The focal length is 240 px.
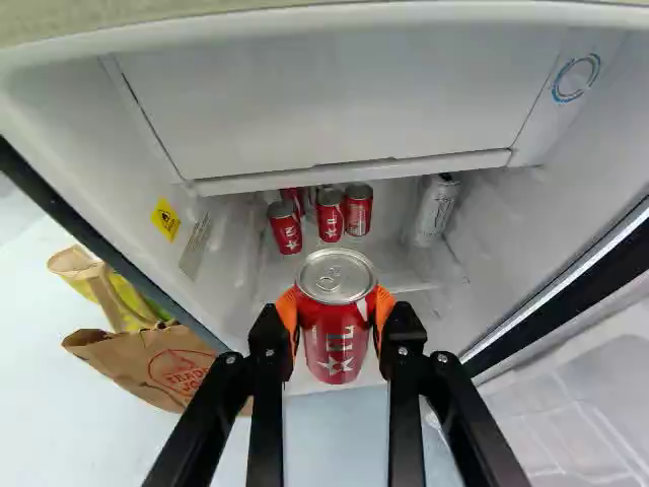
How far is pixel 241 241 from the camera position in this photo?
0.385 metres

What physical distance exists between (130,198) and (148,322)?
784 millimetres

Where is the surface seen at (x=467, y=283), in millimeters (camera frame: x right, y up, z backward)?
(235, -53, -425)

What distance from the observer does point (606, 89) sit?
18.7 cm

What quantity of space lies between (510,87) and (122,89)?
283mm

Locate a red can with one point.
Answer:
(335, 329)

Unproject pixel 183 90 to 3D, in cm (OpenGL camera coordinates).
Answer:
(-10.3, 11.0, -16.2)

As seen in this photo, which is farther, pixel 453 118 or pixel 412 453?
pixel 453 118

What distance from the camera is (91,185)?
0.144m

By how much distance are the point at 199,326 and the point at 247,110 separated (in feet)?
0.775

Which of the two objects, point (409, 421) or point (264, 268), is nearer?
point (409, 421)

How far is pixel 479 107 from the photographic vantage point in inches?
7.84

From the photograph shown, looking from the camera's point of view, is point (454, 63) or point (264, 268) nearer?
point (454, 63)

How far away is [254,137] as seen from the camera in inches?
7.77

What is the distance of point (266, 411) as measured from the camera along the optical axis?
98 mm

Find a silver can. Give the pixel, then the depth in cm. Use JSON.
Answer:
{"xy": [437, 205], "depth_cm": 41.6}

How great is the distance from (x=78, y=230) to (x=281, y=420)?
17.9cm

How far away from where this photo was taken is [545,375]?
25.8 cm

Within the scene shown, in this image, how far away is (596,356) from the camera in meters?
0.207
